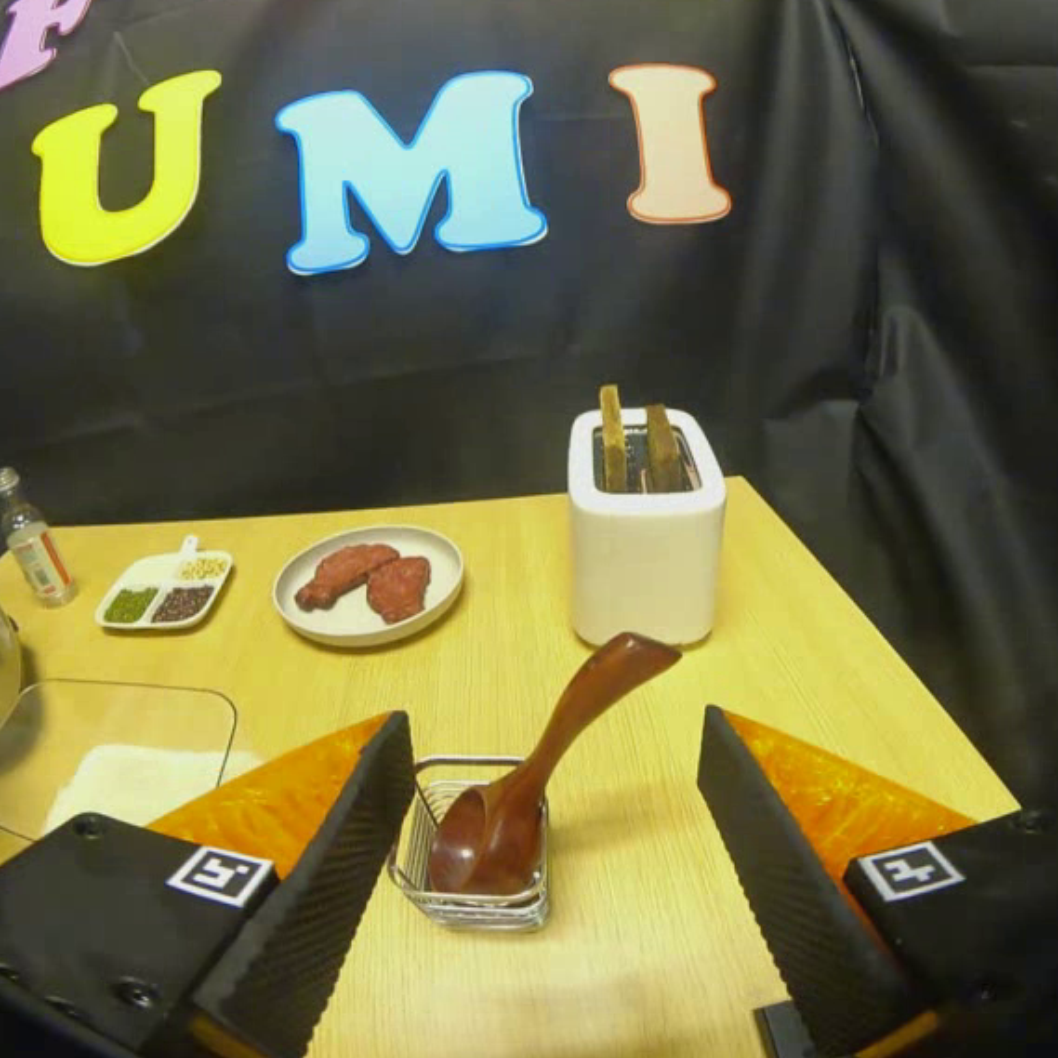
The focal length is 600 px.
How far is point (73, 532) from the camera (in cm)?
77.4
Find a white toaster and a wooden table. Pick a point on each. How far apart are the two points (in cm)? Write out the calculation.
White toaster: pixel (646, 549), depth ≈ 45.1 cm
Wooden table: pixel (809, 666), depth ≈ 44.6 cm
Gap across the image ≈ 18.4 cm
Depth gap = 45.1 - 44.6 = 0.5 cm
Straight-line distance = √(gap across the image² + depth gap²) = √(18.4² + 0.5²) = 18.4 cm
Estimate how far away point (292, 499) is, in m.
0.848
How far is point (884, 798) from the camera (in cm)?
8.6
